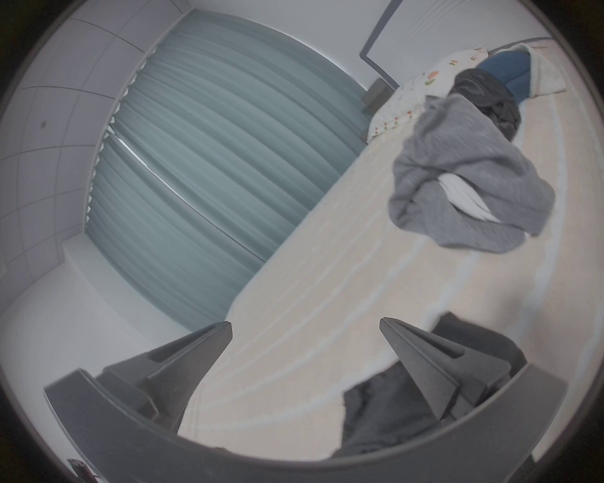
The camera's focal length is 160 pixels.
In this photo, of the spot at column 411, row 113 and the spot at column 207, row 167, the more distant one is the spot at column 207, row 167.
The spot at column 306, row 221 has a depth from the camera of 88 cm.
The direct distance between the spot at column 322, row 105 and the spot at column 207, row 167 works out to 106 cm.
